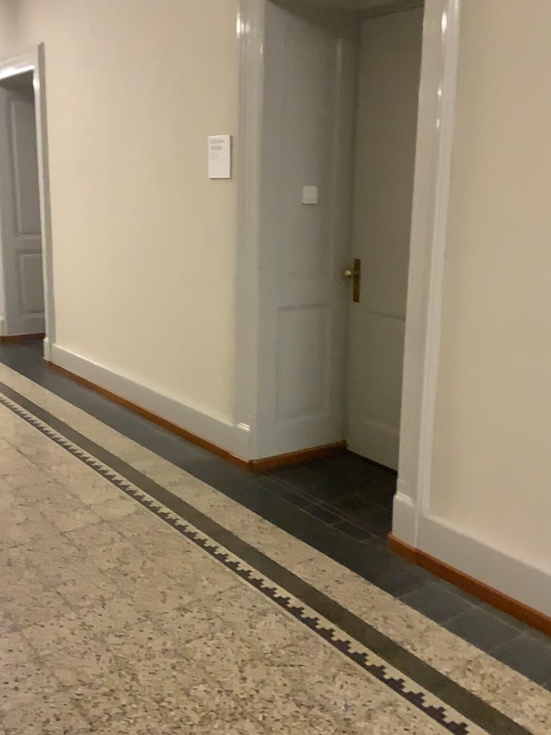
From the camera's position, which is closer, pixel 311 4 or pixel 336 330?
pixel 311 4

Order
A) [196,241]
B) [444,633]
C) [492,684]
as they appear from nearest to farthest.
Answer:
[492,684], [444,633], [196,241]

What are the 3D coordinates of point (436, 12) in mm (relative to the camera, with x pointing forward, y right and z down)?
(2799, 584, -1286)

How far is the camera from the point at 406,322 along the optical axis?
3.14 metres

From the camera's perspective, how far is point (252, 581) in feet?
9.98

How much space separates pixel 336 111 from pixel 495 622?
101 inches

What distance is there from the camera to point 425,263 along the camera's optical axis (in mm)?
2999

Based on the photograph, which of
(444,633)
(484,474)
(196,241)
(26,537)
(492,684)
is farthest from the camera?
(196,241)

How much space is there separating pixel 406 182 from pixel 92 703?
2.77 metres

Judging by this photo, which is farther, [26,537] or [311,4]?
[311,4]

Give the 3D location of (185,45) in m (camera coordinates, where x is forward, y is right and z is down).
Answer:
(4.21, -0.49, -1.77)

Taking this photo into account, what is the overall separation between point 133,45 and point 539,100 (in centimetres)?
295

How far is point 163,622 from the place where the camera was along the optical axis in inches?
108

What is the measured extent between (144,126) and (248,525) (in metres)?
2.54

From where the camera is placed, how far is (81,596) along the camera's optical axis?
9.51 feet

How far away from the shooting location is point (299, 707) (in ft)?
7.70

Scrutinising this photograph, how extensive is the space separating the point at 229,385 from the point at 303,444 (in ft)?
1.76

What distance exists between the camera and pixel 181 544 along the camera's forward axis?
3.32 meters

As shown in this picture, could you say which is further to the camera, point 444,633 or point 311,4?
point 311,4

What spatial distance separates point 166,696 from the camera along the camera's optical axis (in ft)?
7.79

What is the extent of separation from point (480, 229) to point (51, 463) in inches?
101

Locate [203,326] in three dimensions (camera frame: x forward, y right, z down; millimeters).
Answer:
(4396, -404, -232)

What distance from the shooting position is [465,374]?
9.74 ft
